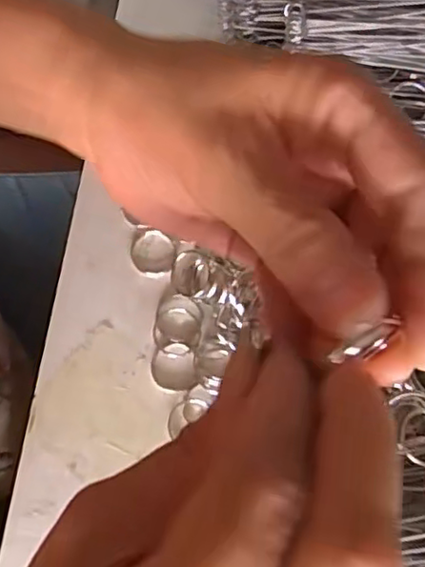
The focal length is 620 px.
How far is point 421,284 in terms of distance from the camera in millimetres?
141

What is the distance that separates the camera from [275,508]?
121 millimetres

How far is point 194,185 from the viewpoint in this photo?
0.523 ft

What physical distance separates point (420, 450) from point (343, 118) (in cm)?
19.8

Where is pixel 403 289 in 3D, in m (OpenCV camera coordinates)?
(0.044, 0.001, 0.143)

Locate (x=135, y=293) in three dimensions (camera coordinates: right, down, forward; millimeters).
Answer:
(-40, 4, 332)

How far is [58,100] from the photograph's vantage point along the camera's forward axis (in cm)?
19.2

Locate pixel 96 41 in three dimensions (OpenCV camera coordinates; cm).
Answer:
(-3.5, -7.4, 18.1)

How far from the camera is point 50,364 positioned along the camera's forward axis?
0.320 metres

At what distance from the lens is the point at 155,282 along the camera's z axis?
33.4 cm

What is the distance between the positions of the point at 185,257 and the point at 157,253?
0.017 meters

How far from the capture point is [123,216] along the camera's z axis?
33.7cm

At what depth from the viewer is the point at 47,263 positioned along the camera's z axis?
0.434 meters

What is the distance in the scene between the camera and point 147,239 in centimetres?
33.5
